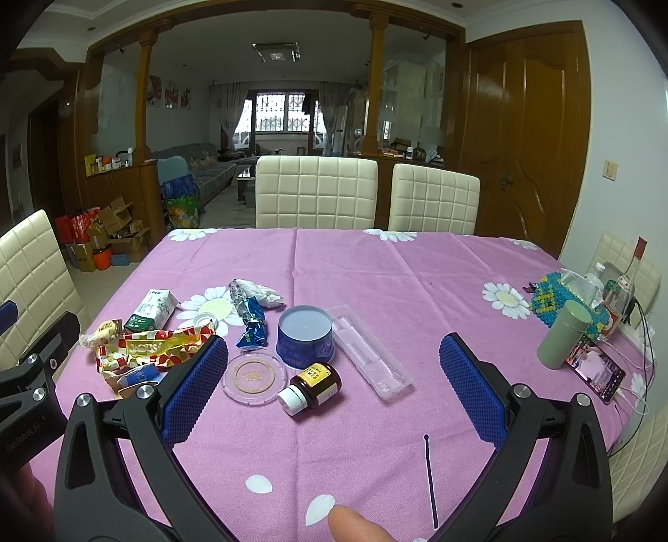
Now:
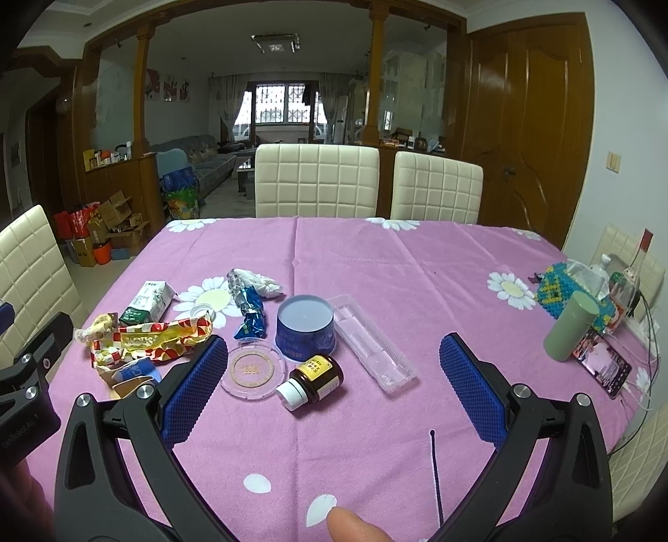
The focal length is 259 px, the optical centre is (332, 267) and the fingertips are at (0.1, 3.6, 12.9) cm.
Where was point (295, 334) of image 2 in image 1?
[295, 343]
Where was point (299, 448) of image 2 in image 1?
[299, 451]
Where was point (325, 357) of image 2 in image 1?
[324, 365]
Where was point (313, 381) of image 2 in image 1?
[313, 387]
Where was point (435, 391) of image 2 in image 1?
[430, 397]
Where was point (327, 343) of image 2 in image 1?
[326, 351]
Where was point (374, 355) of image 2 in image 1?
[371, 364]
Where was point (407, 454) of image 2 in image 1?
[403, 457]
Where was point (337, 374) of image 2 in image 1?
[336, 381]
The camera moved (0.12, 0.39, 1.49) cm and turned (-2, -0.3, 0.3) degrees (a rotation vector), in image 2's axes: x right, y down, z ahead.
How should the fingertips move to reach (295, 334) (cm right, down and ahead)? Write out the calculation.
In image 1: (295, 343)
Lens distortion: small
Without the rotation = (295, 343) rotated by (2, 0.3, -0.3) degrees = (297, 333)
Parallax in x = 297 - 295 = 2 px, too small to triangulate
Depth by eye: about 28.8 cm
Right of the camera: about -4.3 cm
Down from the camera: about 7.7 cm
From the fingertips = (right, down, depth) - fingertips = (-4.3, 7.7, 28.8) - (0.1, 3.6, 12.9) = (-4.4, 4.1, 15.9) cm
Between the fingers? no
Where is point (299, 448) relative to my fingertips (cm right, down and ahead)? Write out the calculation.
In image 1: (299, 451)
Lens distortion: too large to triangulate
Depth by eye: about 20.9 cm
Right of the camera: about -3.3 cm
Down from the camera: about 18.1 cm
From the fingertips = (right, down, depth) - fingertips = (-3.3, 18.1, 20.9) - (0.1, 3.6, 12.9) = (-3.4, 14.5, 8.0) cm
Between the fingers? no
